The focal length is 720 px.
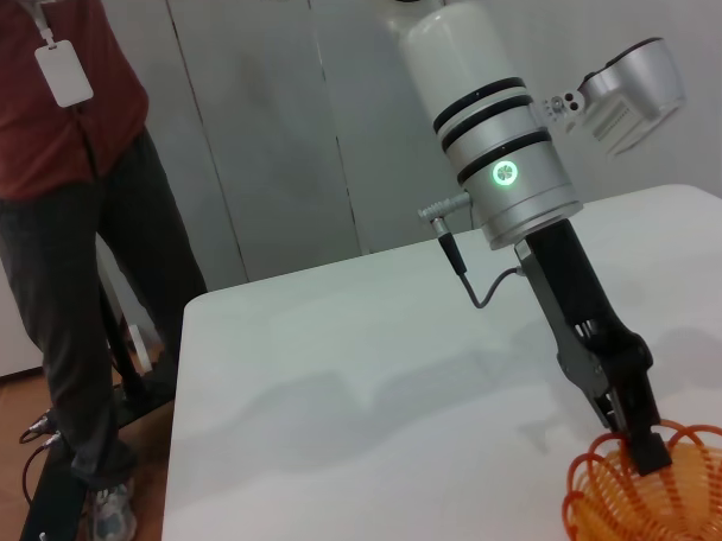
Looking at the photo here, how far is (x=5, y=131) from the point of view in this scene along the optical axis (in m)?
1.138

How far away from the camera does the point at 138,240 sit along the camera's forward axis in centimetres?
146.4

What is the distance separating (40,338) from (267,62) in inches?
40.94

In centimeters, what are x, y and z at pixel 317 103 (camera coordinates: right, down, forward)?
(-12.7, -49.1, 211.6)

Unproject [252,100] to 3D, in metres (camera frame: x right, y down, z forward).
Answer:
(-0.315, -0.495, 2.094)

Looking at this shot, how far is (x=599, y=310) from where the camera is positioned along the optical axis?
386 millimetres

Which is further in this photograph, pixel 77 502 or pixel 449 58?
pixel 77 502

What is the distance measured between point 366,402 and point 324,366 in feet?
0.233

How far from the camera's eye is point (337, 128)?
215.8 cm

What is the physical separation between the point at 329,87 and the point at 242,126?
281mm

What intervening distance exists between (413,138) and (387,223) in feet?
0.967

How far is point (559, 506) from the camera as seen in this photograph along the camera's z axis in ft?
1.468

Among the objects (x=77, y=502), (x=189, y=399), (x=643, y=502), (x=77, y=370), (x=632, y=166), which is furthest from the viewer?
(x=77, y=502)

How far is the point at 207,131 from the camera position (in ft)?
6.979

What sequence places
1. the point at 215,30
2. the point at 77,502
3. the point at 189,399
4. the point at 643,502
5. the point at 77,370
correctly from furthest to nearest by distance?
the point at 215,30 → the point at 77,502 → the point at 77,370 → the point at 189,399 → the point at 643,502

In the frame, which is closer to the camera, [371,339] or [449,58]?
[449,58]

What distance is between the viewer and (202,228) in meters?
2.268

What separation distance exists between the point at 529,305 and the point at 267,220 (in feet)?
5.518

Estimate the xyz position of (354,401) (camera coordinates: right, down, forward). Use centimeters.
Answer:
(-0.5, 10.6, 57.8)

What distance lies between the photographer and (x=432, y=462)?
500mm

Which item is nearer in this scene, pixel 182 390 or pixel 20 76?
pixel 182 390

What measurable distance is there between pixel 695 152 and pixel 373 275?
1.500 ft

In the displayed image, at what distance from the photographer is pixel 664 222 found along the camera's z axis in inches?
31.17
